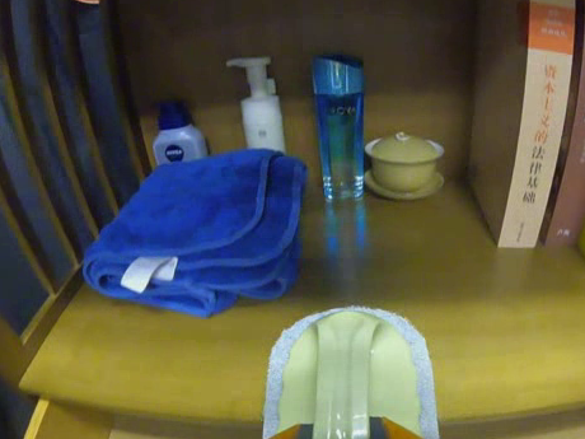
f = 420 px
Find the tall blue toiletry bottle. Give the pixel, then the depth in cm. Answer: (337,126), 42.7 cm
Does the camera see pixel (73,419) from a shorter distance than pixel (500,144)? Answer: yes
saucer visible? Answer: yes
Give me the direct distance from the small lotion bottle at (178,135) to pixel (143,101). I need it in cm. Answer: approx. 8.7 cm
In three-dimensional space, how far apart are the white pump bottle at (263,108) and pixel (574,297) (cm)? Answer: approx. 37.5 cm
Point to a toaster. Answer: can't see any toaster
